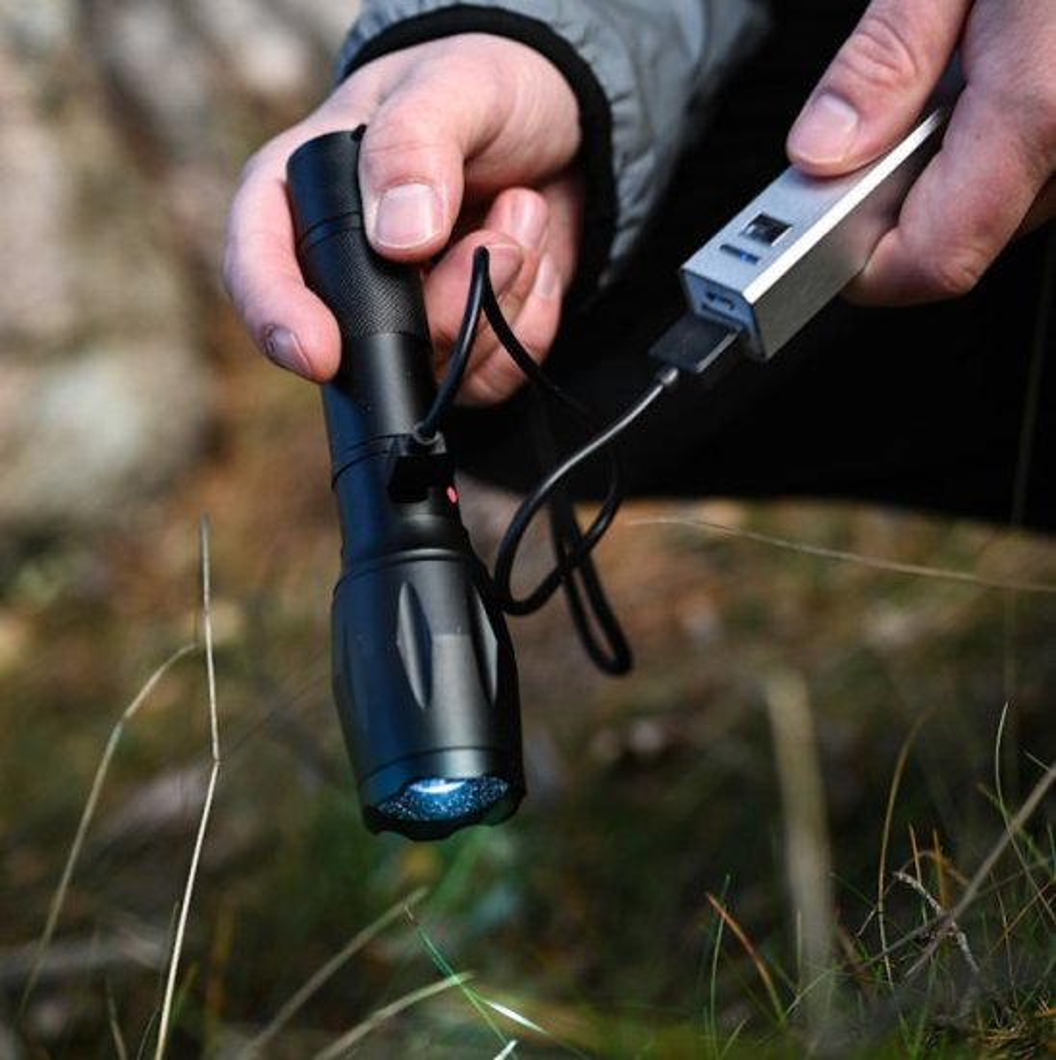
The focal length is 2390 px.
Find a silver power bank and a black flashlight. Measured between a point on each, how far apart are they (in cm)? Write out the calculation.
Silver power bank: pixel (802, 243), depth ≈ 50.3 cm
Black flashlight: pixel (403, 540), depth ≈ 47.2 cm
Offset across the image ≈ 10.3 cm
Depth offset = 50.3 - 47.2 = 3.1 cm
Straight-line distance = sqrt(offset across the image^2 + depth offset^2) = sqrt(10.3^2 + 3.1^2) = 10.8 cm
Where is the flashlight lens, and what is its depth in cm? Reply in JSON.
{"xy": [444, 798], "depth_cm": 46.7}
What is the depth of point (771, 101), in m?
0.664
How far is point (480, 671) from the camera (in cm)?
46.1
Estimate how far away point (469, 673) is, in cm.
45.9
